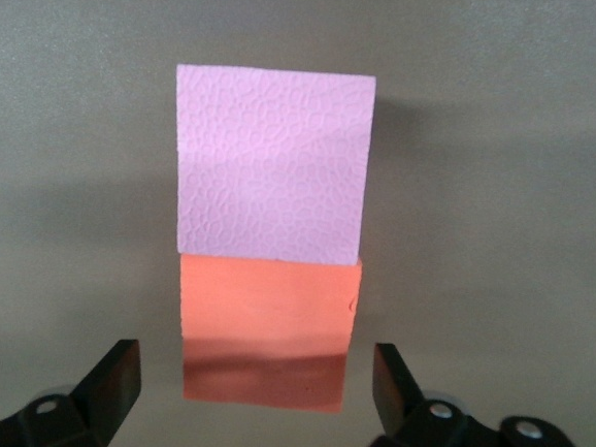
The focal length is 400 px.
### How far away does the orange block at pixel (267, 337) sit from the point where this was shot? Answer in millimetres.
140 mm

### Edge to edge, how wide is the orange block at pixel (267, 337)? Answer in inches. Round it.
2 in

